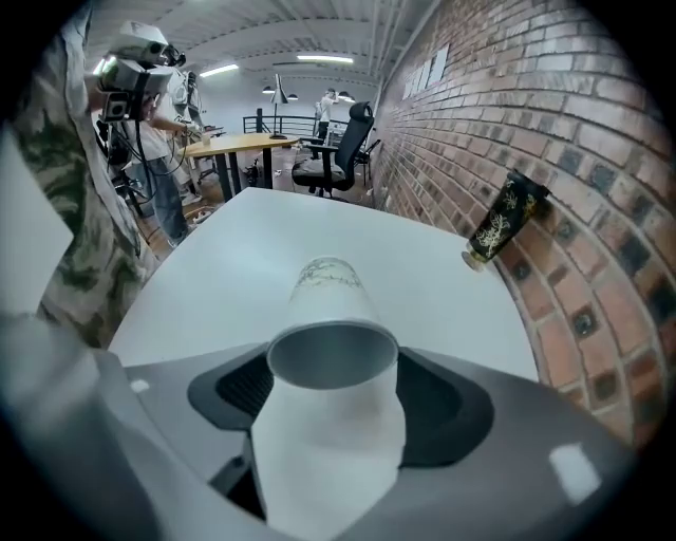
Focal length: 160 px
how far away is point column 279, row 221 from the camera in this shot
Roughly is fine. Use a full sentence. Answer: In camera coordinates, point column 279, row 221 has a depth of 0.25 m.
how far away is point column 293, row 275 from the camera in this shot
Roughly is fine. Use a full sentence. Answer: In camera coordinates, point column 293, row 275 has a depth of 0.19 m.
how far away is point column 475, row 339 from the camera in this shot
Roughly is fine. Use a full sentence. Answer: In camera coordinates, point column 475, row 339 has a depth of 0.17 m.
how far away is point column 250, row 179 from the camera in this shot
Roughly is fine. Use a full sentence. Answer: In camera coordinates, point column 250, row 179 has a depth of 1.61 m.
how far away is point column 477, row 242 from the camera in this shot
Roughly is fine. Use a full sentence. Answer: In camera coordinates, point column 477, row 242 has a depth of 0.28 m.
